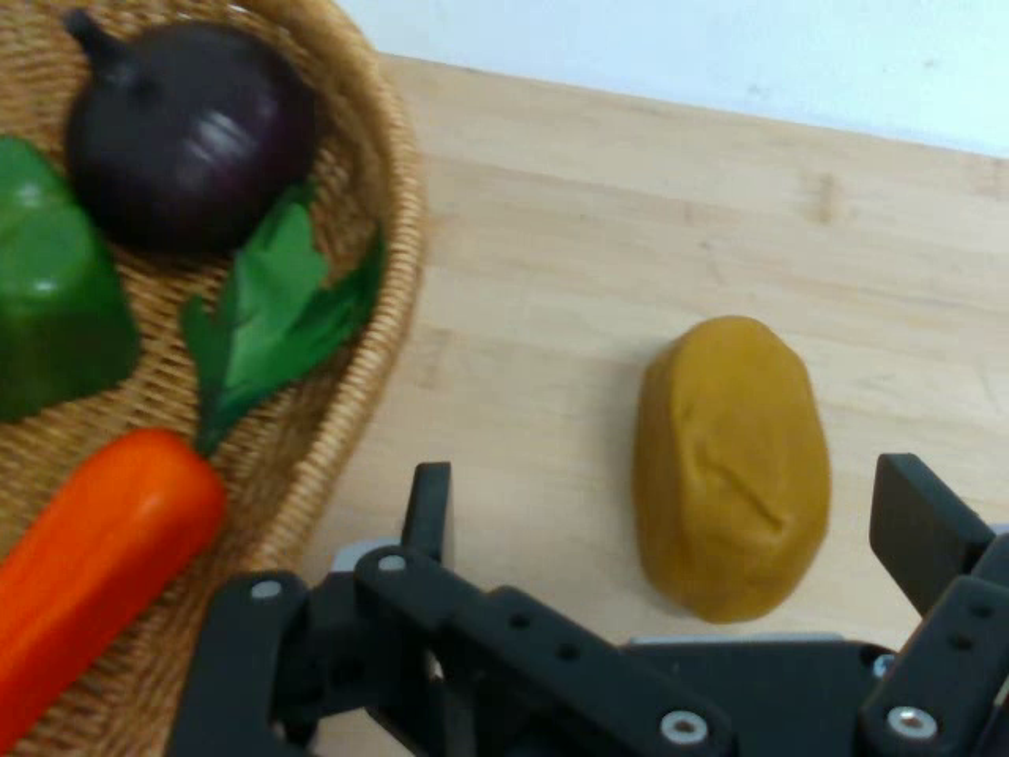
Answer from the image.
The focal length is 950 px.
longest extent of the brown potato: 9.6cm
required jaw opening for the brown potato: 6.3cm
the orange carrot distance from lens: 26.8cm
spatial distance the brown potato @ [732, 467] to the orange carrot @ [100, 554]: 18.0cm
